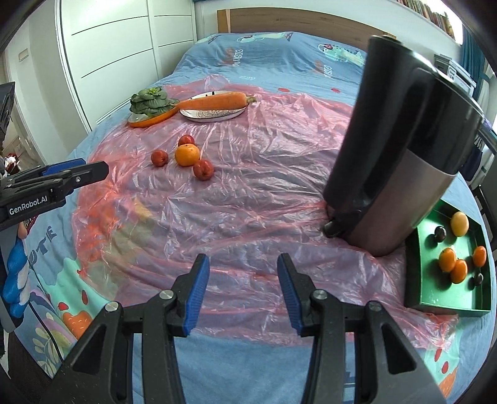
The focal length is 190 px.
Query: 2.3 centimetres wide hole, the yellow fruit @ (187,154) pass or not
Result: no
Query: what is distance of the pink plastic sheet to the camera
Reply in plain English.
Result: The depth is 25.3 centimetres.
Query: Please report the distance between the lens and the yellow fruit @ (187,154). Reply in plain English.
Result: The depth is 31.3 centimetres.
